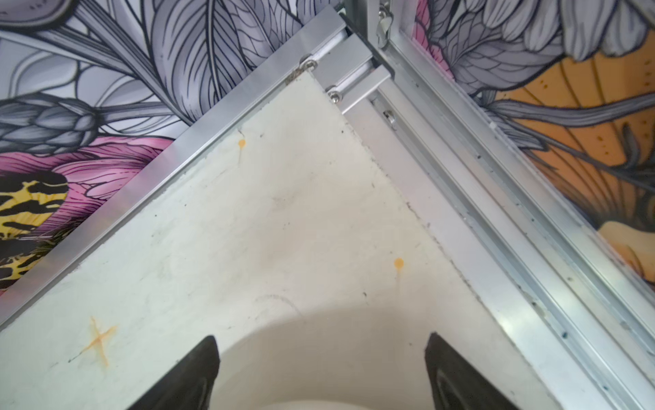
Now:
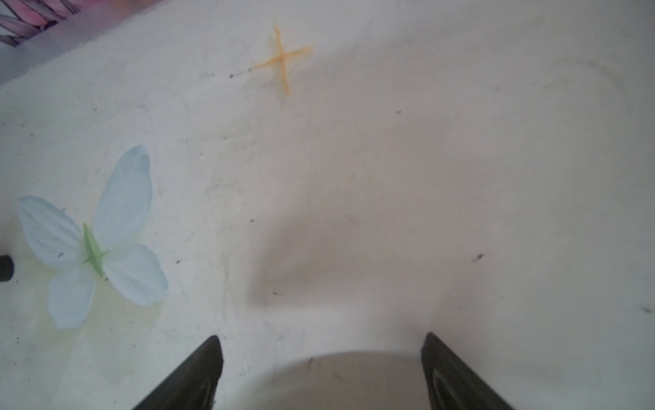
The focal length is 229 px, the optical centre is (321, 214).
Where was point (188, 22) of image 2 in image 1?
[37, 326]
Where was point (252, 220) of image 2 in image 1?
out of view
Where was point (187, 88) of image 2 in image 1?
[41, 379]
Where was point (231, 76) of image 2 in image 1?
[69, 361]
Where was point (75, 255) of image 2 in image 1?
out of view
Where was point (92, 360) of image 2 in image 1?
out of view
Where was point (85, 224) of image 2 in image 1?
out of view
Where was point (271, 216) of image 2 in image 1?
out of view
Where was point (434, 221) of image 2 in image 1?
out of view
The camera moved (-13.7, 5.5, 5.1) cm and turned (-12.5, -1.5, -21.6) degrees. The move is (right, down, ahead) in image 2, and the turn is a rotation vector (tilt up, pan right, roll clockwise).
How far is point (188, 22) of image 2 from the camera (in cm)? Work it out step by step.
Match in image 1: (37, 326)
Lens distortion: small, but non-square pixels can throw off triangulation
Estimated depth ~ 12.5 cm
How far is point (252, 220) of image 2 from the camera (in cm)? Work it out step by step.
Match in image 1: out of view, so can't triangulate
Estimated depth ~ 11.6 cm
